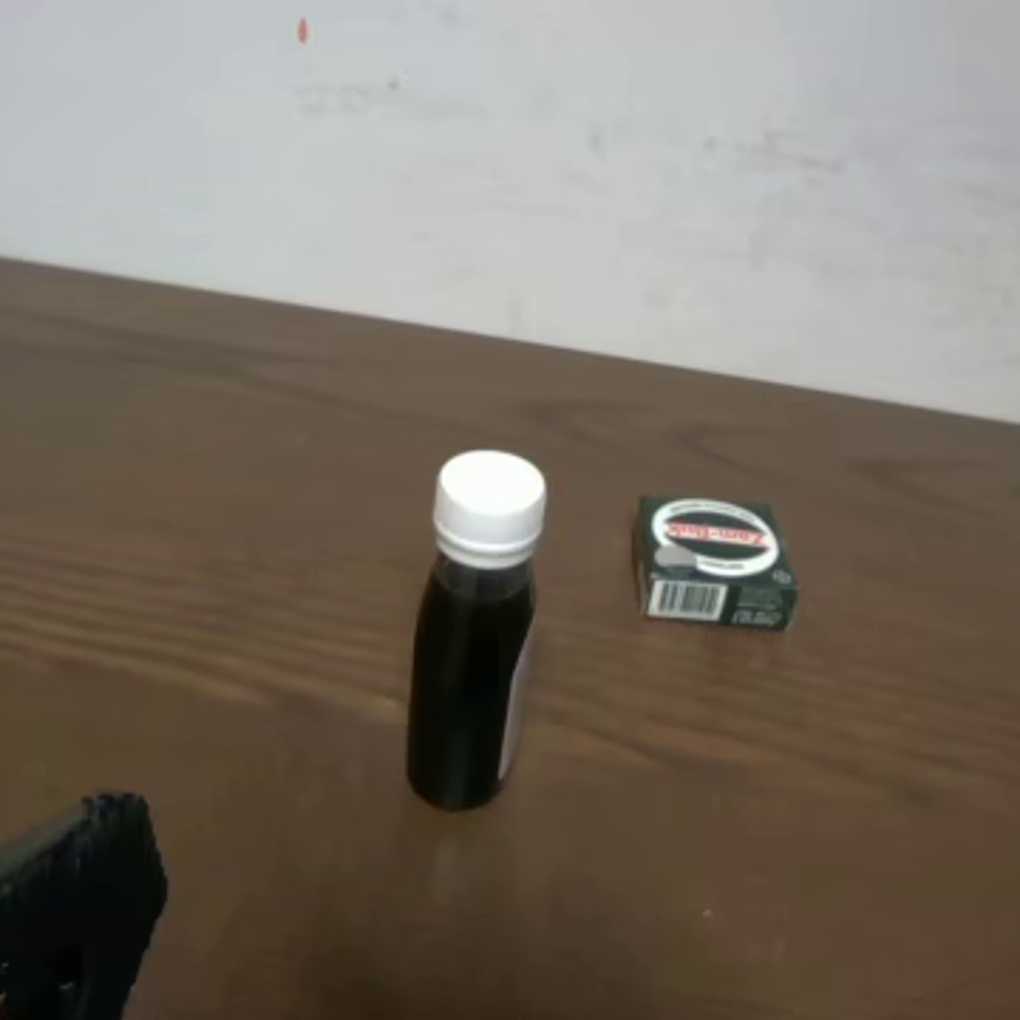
[request] Looking at the picture, what's the actual width of the small black bottle near (474, 624)? Write numbers in words.
[reply] thirty-two millimetres
[request] Teleop here, how wide is the small dark green box near (715, 570) so I can set the jaws? Write numbers in words.
[reply] sixty-four millimetres
[request] Figure out whether the small black bottle near (474, 624) or the small dark green box near (715, 570) is nearer the camera.
[reply] the small black bottle
